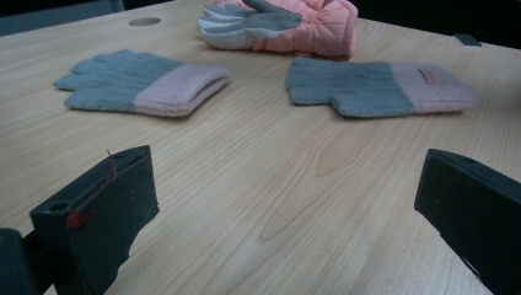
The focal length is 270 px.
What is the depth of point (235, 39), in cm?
32.0
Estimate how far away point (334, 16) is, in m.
0.298
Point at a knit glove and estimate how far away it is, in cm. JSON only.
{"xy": [125, 81], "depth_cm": 25.1}
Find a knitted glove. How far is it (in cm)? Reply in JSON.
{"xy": [283, 26], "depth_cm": 31.1}
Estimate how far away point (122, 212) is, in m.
0.074
